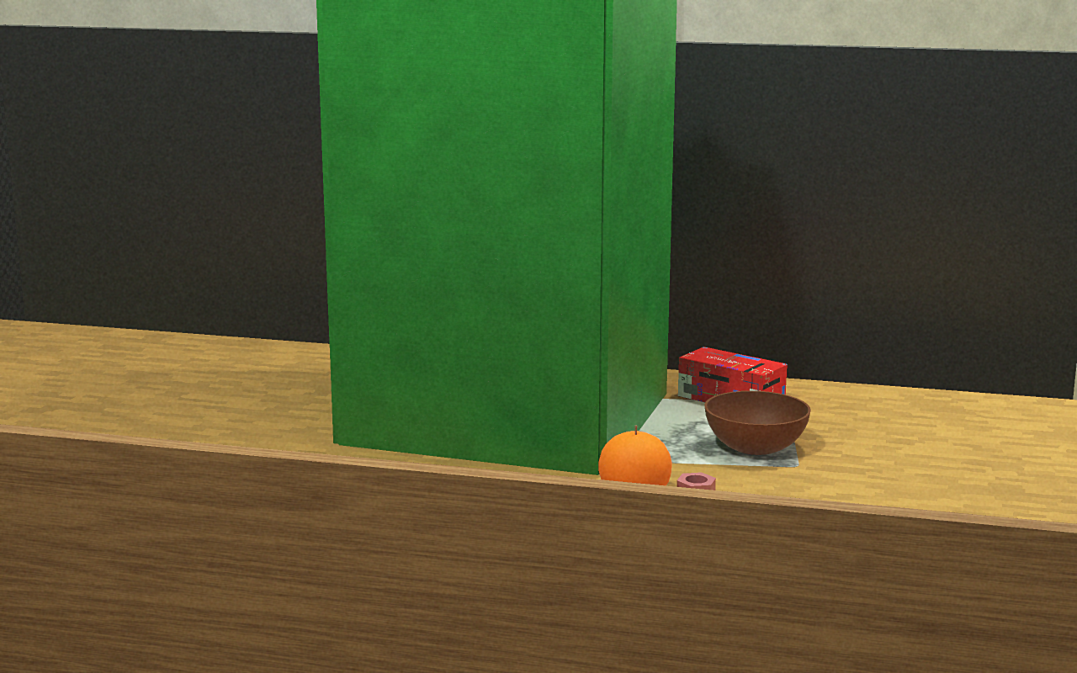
I'd like the distance from the camera to the spot at pixel x=1004, y=182. I need it in centimetres. Leave out the unit.
221
What distance separates the box at x=727, y=374 from the camera? I need it in centimetres. Leave out the unit.
198
distance camera the bowl at x=756, y=413
I need it in centimetres. Leave out the unit.
190
What's the distance between the bowl at x=756, y=413 and the box at x=727, y=374? I need it in centimetres. Leave out the unit.
10
i need the depth for the spot at pixel x=322, y=377
I need it in centimetres. Leave out the unit.
211
